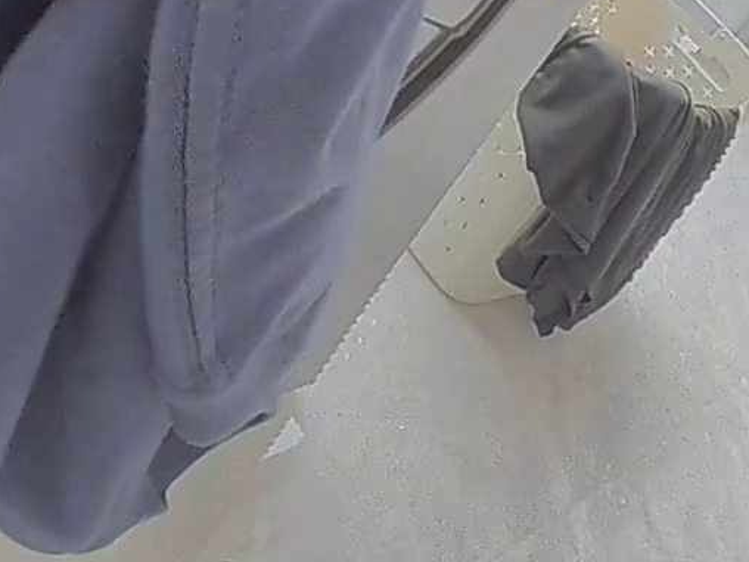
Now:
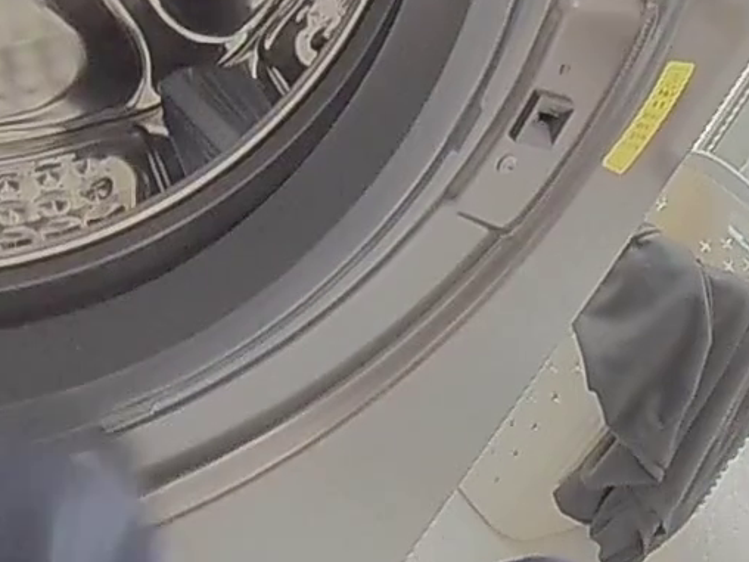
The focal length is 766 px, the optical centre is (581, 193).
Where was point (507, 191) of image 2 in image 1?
[455, 0]
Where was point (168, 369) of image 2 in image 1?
hidden
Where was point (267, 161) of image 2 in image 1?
out of view
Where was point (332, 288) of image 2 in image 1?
hidden
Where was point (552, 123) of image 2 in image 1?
out of view
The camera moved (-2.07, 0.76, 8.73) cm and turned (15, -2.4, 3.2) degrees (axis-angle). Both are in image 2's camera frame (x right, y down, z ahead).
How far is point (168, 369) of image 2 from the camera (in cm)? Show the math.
In image 1: hidden, so can't triangulate
Depth ≈ 24.2 cm
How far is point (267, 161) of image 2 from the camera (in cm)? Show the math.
In image 1: out of view, so can't triangulate
Depth ≈ 28.3 cm
